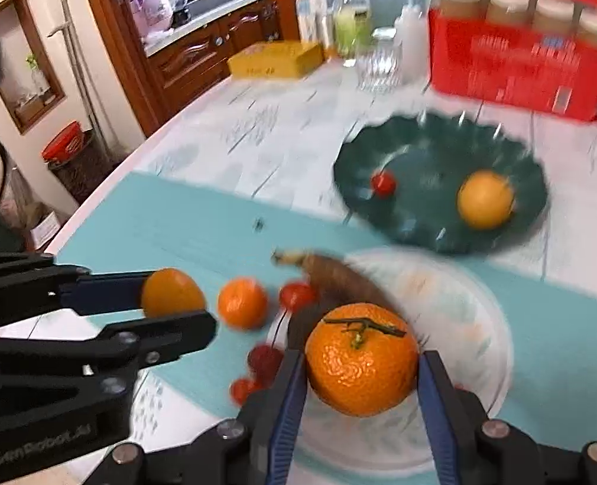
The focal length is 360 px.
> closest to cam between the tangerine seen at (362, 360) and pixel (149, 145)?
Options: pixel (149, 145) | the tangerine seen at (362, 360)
the tangerine seen at (362, 360)
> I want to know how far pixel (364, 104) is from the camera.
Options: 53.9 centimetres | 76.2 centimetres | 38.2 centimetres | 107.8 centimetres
53.9 centimetres
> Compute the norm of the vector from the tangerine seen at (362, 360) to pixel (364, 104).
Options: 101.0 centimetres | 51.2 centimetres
51.2 centimetres
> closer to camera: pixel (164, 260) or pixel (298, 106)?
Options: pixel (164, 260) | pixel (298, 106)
pixel (164, 260)
